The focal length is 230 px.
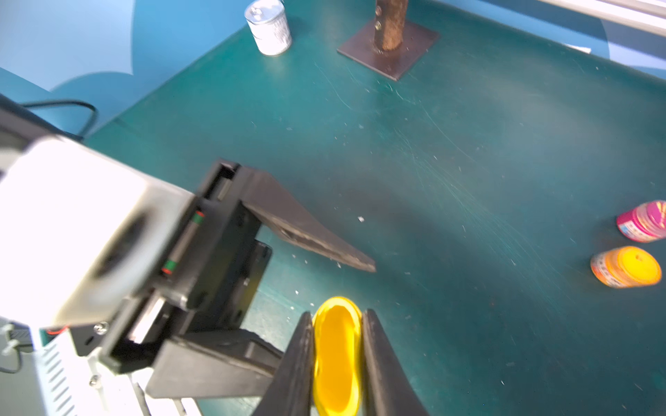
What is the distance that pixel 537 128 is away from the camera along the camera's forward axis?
349 millimetres

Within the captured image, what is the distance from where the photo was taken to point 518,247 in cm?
28.2

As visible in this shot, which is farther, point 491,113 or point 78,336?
point 491,113

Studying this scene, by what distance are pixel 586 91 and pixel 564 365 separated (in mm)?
383

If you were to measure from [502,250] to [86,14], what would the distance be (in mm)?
712

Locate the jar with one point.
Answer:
(336, 356)

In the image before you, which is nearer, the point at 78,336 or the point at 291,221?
the point at 291,221

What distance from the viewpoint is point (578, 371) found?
0.747 ft

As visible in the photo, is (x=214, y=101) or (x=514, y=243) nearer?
(x=514, y=243)

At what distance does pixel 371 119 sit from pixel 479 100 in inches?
7.01

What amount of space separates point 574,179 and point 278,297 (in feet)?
1.35

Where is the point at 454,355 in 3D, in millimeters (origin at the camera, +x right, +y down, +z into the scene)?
(126, 155, 243)

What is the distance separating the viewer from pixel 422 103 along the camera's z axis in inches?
15.38

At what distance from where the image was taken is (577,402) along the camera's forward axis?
0.22 metres

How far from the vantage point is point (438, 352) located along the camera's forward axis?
24.5 cm

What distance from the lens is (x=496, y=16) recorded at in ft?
1.50

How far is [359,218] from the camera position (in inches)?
12.48

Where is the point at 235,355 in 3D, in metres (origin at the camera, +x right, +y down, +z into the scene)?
(-0.044, 0.066, 0.104)
